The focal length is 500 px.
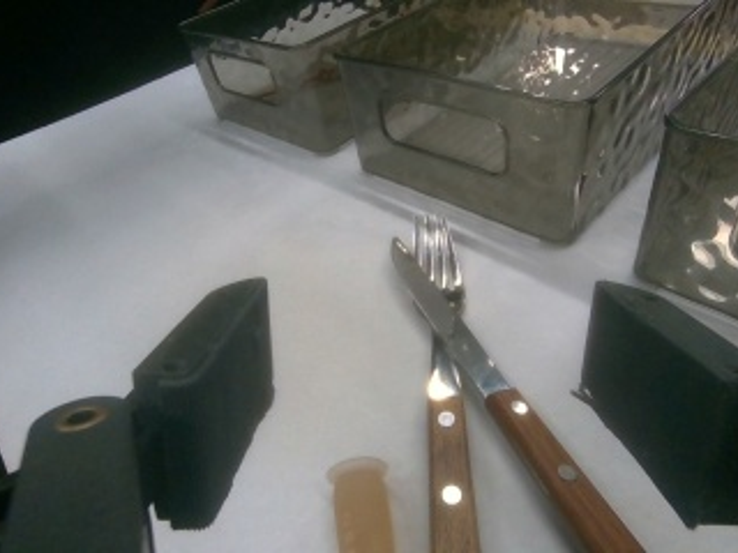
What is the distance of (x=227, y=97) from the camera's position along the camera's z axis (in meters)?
0.40

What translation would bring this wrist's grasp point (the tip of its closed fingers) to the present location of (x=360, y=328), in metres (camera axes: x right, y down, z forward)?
(-0.015, 0.018, 0.121)

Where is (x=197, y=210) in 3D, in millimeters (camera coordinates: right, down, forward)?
(-113, -43, 334)

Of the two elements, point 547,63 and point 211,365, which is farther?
point 547,63

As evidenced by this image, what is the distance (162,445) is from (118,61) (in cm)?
77.4

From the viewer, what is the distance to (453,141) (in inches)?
13.41

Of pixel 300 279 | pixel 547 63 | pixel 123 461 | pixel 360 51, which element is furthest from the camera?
pixel 547 63

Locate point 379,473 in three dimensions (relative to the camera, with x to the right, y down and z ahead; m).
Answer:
(0.004, 0.066, 0.167)

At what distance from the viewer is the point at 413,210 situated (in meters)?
0.29

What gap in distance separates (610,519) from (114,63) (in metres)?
0.78

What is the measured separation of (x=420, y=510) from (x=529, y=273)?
123 mm

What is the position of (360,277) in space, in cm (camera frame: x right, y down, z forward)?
(-0.4, 0.1, 25.9)

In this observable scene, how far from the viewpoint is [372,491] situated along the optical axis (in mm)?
161

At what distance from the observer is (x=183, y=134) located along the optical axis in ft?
1.39

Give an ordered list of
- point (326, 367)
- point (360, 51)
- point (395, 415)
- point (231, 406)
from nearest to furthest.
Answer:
point (231, 406) → point (395, 415) → point (326, 367) → point (360, 51)

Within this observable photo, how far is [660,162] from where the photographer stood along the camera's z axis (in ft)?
0.61

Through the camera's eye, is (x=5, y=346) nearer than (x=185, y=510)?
No

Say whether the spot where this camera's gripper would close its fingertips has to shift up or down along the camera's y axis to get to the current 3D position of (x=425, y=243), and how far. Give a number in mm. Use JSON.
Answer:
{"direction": "up", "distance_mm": 24}

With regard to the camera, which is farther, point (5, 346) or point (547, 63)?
point (547, 63)

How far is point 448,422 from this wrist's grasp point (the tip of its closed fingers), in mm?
80

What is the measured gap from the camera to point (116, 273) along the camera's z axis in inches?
11.72

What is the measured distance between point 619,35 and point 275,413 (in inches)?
16.12

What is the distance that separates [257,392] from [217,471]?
0.057 ft

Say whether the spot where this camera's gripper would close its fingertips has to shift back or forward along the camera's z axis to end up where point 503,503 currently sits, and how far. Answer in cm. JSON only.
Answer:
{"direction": "forward", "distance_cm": 5.3}

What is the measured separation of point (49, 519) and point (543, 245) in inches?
9.40

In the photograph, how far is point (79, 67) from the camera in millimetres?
674

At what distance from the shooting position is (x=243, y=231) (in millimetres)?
307
